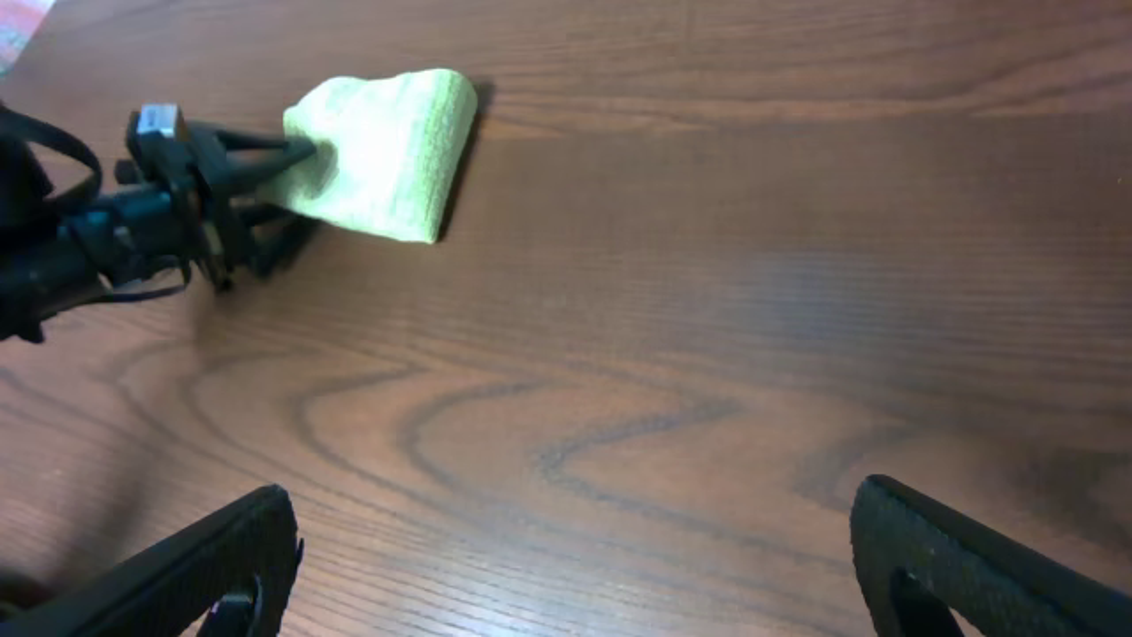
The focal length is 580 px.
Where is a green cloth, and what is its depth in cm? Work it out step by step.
Pixel: (386, 126)
Endpoints: (345, 227), (389, 78)
Apparent size = √((389 − 345)² + (227 − 78)²) = 155 px
Real size ≈ 11.6 cm
Distance = focal length × real size / apparent size = 580 × 11.6 / 155 = 43.4 cm
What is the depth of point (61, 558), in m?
0.415
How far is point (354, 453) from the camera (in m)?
0.365
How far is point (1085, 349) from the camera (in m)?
0.257
